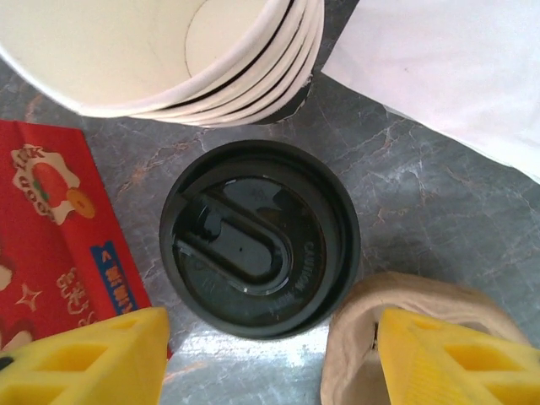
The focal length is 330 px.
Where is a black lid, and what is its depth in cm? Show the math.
Location: (259, 235)
Endpoints: (160, 239), (359, 239)
Span in the image = 359 − 160 = 199 px
True span ≈ 8.2 cm
Depth = focal length × true span ÷ span in the image = 330 × 8.2 ÷ 199 = 13.6 cm
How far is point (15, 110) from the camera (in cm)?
28.3
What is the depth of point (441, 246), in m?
0.234
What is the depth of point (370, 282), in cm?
19.6
